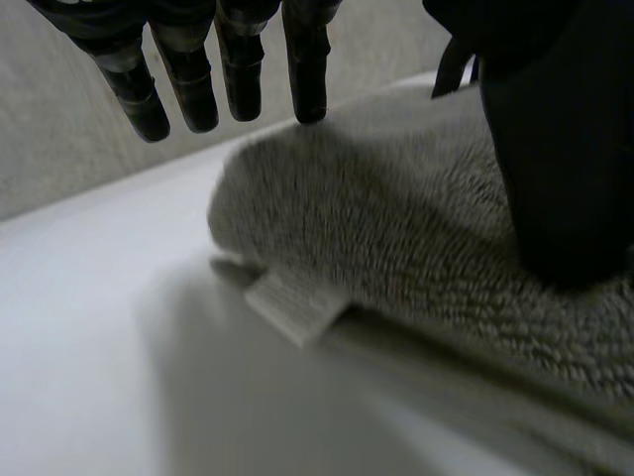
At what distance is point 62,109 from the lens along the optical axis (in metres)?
0.535

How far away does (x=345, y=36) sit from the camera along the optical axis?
2.314 feet

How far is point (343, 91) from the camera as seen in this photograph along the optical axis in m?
0.730

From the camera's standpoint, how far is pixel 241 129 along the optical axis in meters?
0.658

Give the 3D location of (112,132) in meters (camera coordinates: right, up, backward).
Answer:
(-0.303, 0.161, -0.570)

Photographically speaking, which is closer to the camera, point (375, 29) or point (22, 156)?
point (22, 156)

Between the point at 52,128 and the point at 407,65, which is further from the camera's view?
the point at 407,65

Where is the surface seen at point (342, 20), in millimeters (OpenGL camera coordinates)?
(44, 398, -697)

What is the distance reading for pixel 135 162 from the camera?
0.593 meters

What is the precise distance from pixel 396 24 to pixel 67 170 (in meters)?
0.635

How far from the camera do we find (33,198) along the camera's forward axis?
542 millimetres

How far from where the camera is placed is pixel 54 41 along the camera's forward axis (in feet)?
1.689

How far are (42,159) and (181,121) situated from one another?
19.9cm

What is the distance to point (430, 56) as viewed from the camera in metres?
0.803

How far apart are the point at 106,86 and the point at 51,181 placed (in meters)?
0.157

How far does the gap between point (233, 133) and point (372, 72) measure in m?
0.304

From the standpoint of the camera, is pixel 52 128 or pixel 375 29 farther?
pixel 375 29

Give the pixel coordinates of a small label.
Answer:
(295, 307)
